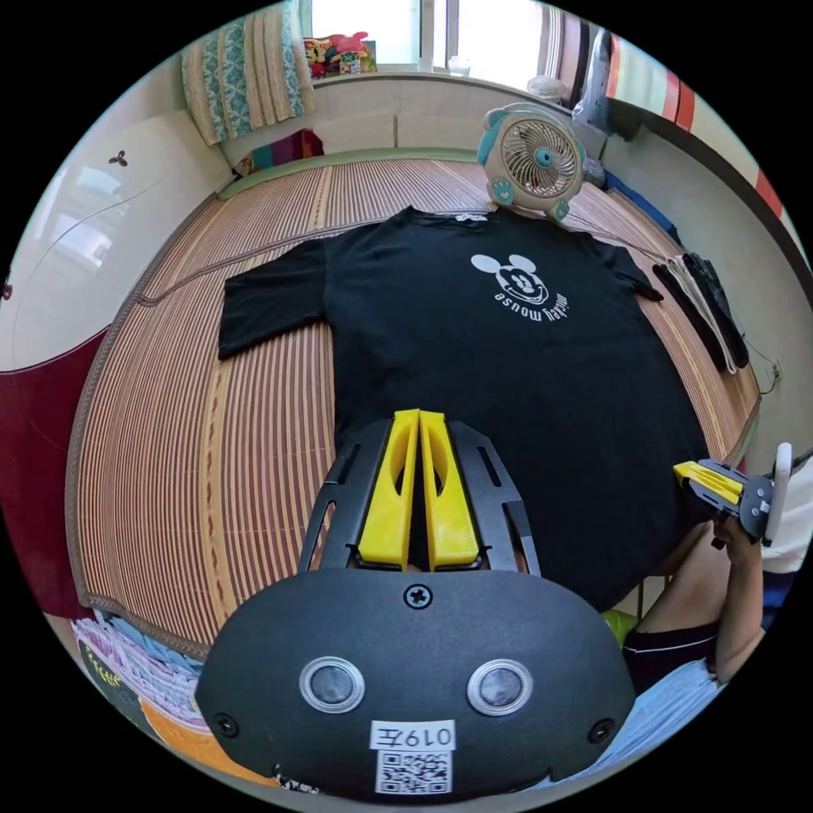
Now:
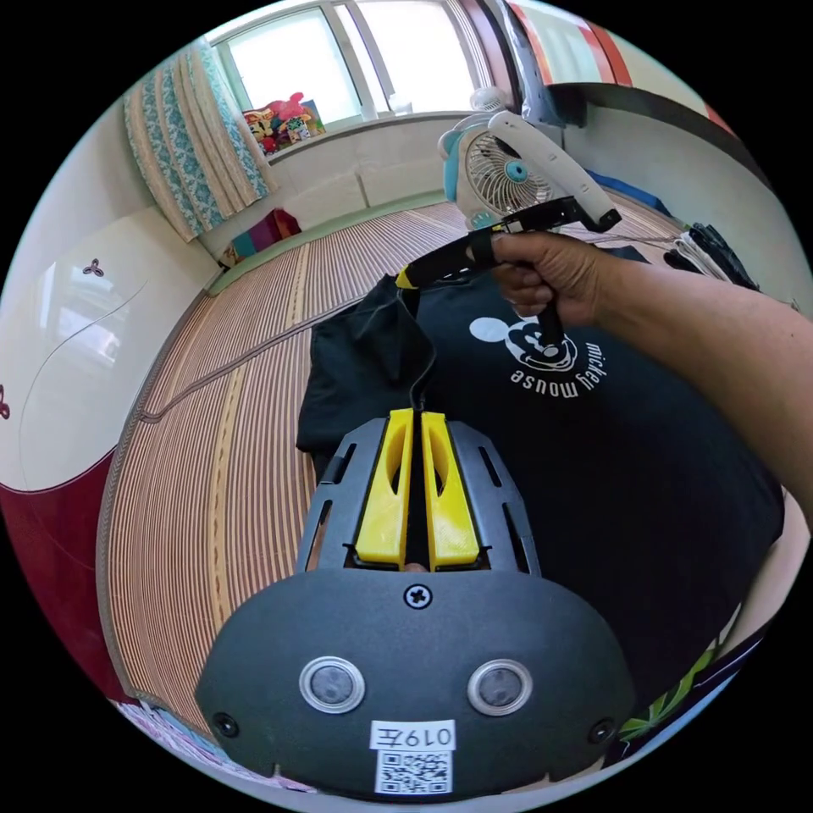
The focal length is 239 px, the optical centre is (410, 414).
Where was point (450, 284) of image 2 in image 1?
[462, 226]
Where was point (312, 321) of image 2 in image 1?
[334, 229]
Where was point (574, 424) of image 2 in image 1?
[534, 336]
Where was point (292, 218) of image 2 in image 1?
[319, 140]
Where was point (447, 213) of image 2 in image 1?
[472, 173]
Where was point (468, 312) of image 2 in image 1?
[472, 249]
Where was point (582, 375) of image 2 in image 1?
[547, 310]
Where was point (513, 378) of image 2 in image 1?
[496, 297]
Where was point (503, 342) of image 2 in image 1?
[494, 274]
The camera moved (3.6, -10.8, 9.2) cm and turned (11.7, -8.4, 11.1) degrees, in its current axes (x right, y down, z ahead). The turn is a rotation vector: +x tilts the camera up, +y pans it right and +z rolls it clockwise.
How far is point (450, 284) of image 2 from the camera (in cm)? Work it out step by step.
Match in image 1: (462, 226)
Lens distortion: too large to triangulate
Estimated depth ~ 42.1 cm
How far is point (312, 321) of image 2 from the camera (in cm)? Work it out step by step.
Match in image 1: (334, 229)
Lens distortion: too large to triangulate
Estimated depth ~ 50.5 cm
